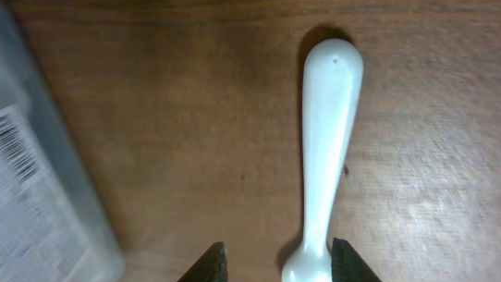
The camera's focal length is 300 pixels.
what's the in-plane offset to the barcode from the tool tip's line
A) 0.101 meters right, 0.030 meters down B) 0.101 meters left, 0.030 meters up C) 0.101 meters left, 0.030 meters down D) 0.101 meters right, 0.030 meters up
B
How far ahead of the fingertips, along the gripper's axis, is the barcode?
A) 0.031 meters B) 0.067 meters
A
sideways offset the white spoon vs gripper
A) 0.023 meters right B) 0.023 meters left
A
Is moving up or moving down in the wrist cam view what aims the gripper at the white spoon?
A) up B) down
A
Tool tip moves 0.02 meters along its heading. Still short of the white spoon afterwards?
A) No B) Yes
B
